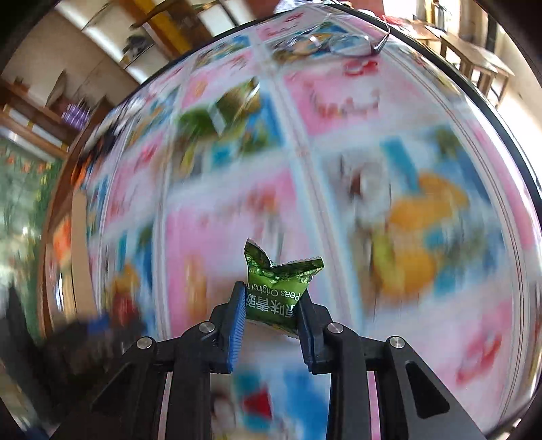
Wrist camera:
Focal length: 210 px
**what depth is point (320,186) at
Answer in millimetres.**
146 millimetres

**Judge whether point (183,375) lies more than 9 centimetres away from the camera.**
No

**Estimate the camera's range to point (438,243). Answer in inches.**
4 inches

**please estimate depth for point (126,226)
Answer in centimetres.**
22 centimetres

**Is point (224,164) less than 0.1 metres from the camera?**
No

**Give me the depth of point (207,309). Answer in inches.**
6 inches

